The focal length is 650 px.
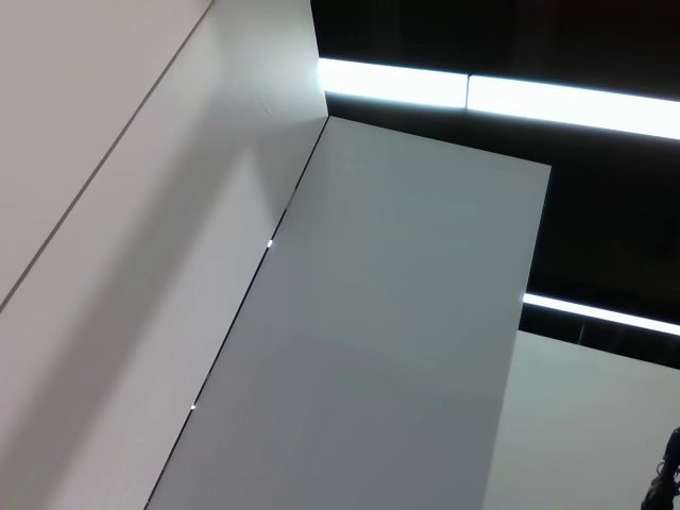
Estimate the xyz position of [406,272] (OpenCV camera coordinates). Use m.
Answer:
(0.114, 0.022, 1.007)

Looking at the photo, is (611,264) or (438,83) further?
(611,264)

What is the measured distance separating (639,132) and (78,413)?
9.508 feet

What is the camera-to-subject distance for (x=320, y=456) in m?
0.860

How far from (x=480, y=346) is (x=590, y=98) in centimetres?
230.0

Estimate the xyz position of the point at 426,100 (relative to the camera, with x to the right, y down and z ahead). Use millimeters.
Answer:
(446, -754, 3094)

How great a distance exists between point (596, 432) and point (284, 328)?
2307mm

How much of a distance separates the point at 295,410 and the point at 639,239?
344.3cm

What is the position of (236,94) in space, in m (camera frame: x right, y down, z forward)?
(-0.122, -0.207, 0.818)

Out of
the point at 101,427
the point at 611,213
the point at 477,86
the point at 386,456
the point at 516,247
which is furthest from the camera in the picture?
the point at 611,213

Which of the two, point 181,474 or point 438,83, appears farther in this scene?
point 438,83

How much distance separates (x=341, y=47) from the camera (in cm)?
340.9

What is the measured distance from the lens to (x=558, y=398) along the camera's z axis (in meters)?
2.920

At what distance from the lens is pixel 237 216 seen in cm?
89.8

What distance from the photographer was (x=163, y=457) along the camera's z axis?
2.792ft

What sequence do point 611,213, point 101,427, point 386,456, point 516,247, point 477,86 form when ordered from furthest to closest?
1. point 611,213
2. point 477,86
3. point 516,247
4. point 386,456
5. point 101,427

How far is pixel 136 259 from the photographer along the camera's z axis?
0.689m

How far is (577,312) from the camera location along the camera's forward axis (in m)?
4.123

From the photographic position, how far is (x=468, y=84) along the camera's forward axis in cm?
292.0

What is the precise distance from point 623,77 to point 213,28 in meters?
2.726

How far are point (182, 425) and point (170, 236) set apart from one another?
291 millimetres

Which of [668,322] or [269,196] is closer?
[269,196]

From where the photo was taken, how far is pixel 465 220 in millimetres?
1054
